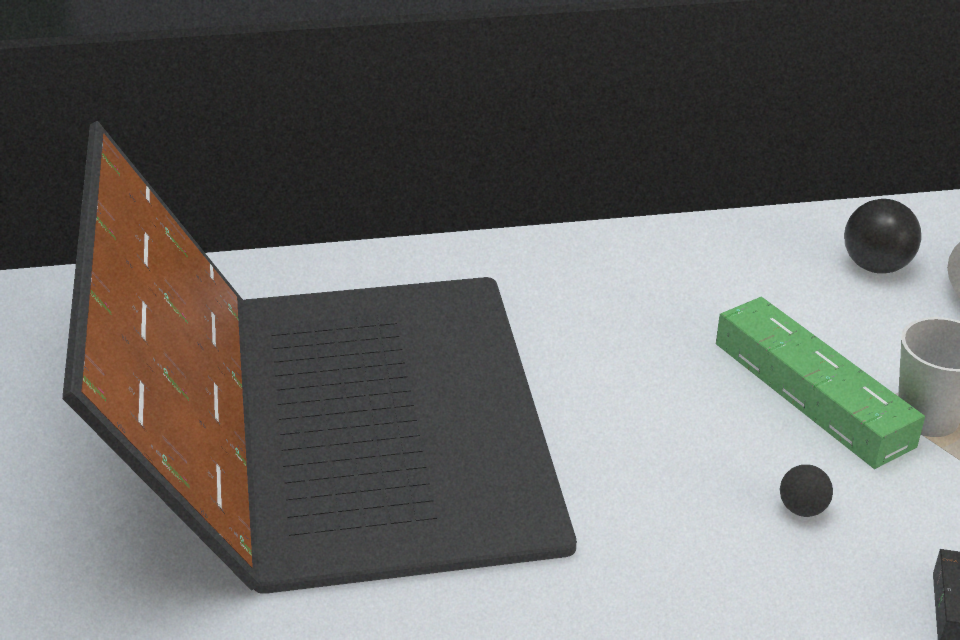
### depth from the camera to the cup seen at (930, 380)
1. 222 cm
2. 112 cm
2.

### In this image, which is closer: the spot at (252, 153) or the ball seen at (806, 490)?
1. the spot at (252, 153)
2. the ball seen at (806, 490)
2.

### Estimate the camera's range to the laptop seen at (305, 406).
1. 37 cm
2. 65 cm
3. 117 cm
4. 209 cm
3.

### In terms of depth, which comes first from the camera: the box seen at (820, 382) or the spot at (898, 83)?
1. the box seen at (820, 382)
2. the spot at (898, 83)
1.

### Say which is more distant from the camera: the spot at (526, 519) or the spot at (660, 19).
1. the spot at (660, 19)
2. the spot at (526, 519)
1.

